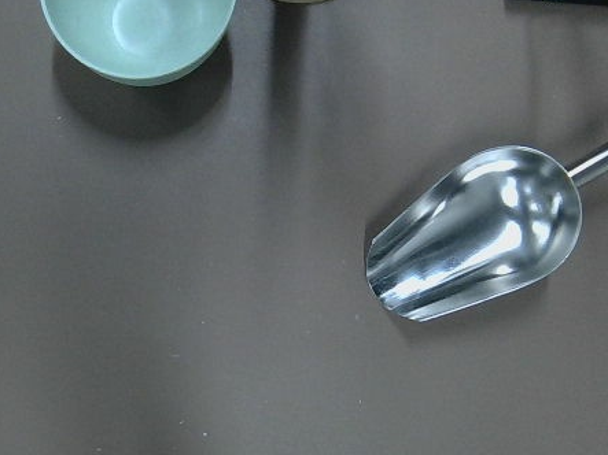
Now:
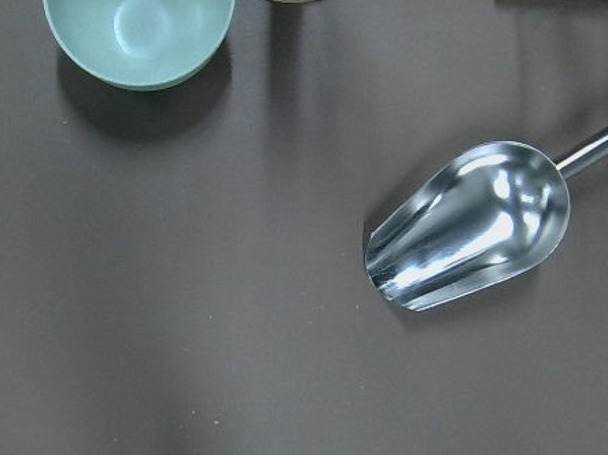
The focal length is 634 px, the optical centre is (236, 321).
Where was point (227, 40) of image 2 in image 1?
[228, 37]
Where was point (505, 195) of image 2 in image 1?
[513, 203]
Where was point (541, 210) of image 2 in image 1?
[551, 219]
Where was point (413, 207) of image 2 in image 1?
[416, 214]
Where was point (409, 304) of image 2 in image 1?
[411, 315]
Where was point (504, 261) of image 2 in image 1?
[511, 271]
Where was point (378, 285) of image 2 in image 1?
[378, 294]
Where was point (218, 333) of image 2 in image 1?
[210, 340]
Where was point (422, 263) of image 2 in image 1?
[424, 273]
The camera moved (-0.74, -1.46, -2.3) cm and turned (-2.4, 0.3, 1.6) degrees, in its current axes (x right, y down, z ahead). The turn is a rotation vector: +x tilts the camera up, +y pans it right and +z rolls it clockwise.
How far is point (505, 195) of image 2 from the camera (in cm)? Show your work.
Same point in image 1: (513, 203)
Lens distortion: small
With the camera's turn undone = (513, 203) rotated by (2.4, -0.3, -1.6) degrees = (508, 168)
Shift in y = 168 - 195 = -27 px
Pixels from centre = 168 - 321 = -153 px
Depth = (focal length * move down - pixels from centre * move ahead) / shift = (634 * (-1.46) - (-153) * (-2.3)) / (-27) = (-925.64 - 351.9) / (-27) = -1277.54 / (-27) = 47.3 cm
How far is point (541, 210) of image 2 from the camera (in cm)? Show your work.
Same point in image 1: (551, 219)
Lens distortion: small
With the camera's turn undone = (551, 219) rotated by (2.4, -0.3, -1.6) degrees = (546, 183)
Shift in y = 183 - 210 = -27 px
Pixels from centre = 183 - 321 = -138 px
Depth = (focal length * move down - pixels from centre * move ahead) / shift = (634 * (-1.46) - (-138) * (-2.3)) / (-27) = (-925.64 - 317.4) / (-27) = -1243.04 / (-27) = 46.0 cm
